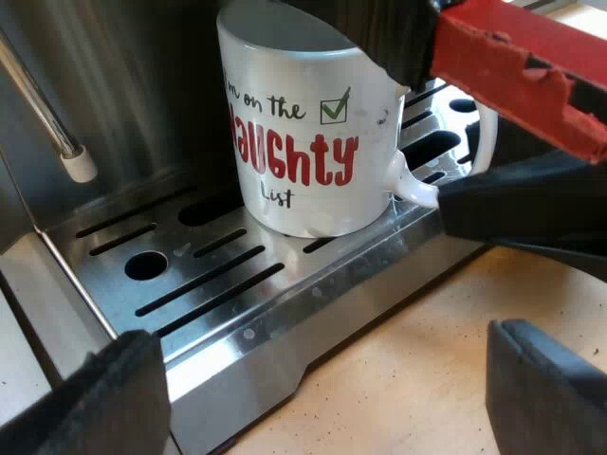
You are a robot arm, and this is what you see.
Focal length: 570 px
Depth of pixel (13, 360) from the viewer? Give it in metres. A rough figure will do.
0.24m
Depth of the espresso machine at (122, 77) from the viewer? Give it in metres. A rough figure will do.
0.27m
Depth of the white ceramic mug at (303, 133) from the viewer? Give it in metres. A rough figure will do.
0.24m
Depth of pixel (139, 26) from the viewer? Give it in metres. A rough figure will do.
0.26m
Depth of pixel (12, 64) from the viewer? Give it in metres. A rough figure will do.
0.23m
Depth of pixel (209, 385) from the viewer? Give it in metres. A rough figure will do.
0.23m
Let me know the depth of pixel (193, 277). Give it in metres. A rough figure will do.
0.26m
